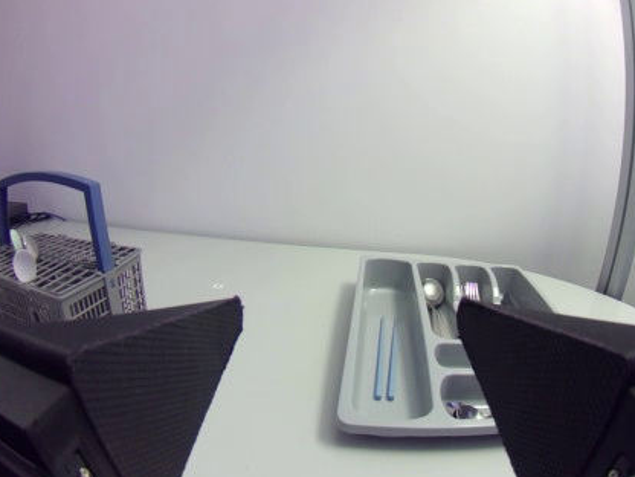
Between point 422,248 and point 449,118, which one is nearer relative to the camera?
point 449,118

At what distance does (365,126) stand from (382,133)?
1.62 inches

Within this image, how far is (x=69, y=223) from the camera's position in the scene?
2.879ft

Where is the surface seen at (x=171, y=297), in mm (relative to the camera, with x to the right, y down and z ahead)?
(-236, 96, 521)

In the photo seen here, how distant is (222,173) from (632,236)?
93.1cm

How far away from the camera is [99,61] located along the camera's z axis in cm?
76.2

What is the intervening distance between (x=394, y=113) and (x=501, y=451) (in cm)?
67.7

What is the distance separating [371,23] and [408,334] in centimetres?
65.1

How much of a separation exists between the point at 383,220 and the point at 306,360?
0.471 meters

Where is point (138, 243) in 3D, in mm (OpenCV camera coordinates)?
(-433, 18, 758)

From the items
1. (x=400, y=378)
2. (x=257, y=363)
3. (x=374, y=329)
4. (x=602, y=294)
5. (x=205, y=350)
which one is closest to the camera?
(x=205, y=350)

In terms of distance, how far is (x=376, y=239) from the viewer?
2.649 feet

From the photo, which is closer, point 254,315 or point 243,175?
point 254,315

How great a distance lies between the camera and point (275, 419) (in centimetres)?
29.5

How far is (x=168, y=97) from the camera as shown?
2.529 feet

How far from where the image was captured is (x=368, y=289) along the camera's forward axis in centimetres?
57.6

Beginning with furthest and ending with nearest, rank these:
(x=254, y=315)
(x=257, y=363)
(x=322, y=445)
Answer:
(x=254, y=315), (x=257, y=363), (x=322, y=445)

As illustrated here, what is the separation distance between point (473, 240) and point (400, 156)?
273mm

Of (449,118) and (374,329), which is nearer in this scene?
(374,329)

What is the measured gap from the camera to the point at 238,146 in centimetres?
78.5

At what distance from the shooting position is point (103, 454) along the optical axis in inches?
1.69

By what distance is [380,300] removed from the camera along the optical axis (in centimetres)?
55.0

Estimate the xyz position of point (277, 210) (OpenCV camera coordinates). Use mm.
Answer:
(-96, -66, 817)
